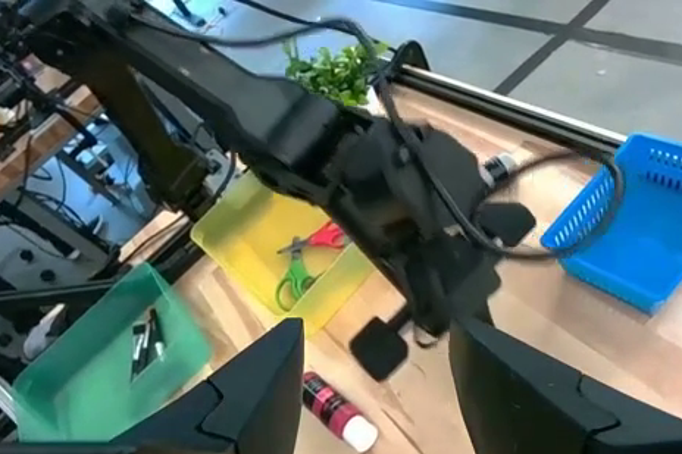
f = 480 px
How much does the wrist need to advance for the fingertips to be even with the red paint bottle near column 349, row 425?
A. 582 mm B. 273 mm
B. 273 mm
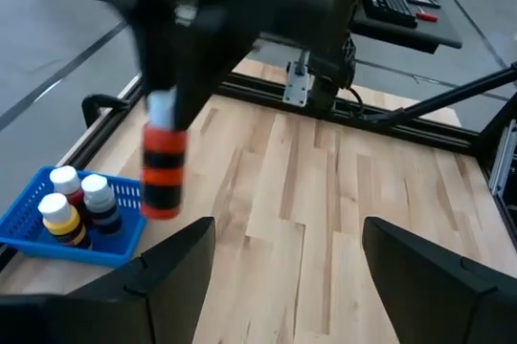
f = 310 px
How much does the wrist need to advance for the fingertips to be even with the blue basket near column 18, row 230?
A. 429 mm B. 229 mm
B. 229 mm
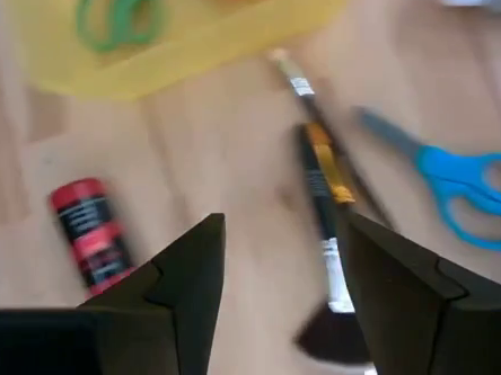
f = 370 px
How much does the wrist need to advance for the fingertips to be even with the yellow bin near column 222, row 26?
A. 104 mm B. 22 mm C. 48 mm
A. 104 mm
